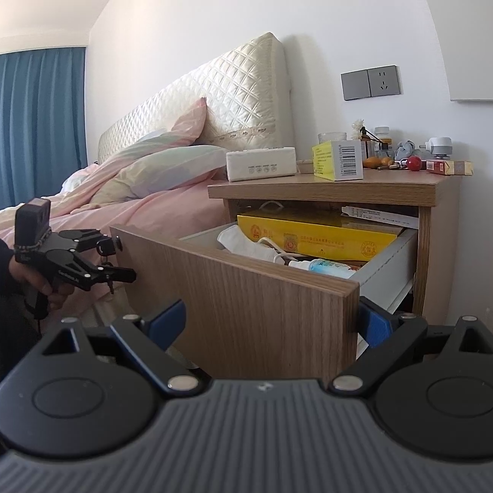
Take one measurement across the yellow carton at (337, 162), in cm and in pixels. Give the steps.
Physical size: about 5.2 cm
Endpoints: (336, 140), (338, 181)
Apparent size = sqrt((338 - 336)^2 + (181 - 140)^2) = 41 px
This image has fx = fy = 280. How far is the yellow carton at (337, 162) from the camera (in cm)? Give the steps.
Depth = focal length * physical size / apparent size = 280 * 5.2 / 41 = 35.5 cm
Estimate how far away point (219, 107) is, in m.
0.898
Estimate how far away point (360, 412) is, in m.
0.046
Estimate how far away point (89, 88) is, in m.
2.294
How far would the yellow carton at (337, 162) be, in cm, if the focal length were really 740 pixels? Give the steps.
Depth = focal length * physical size / apparent size = 740 * 5.2 / 41 = 93.9 cm
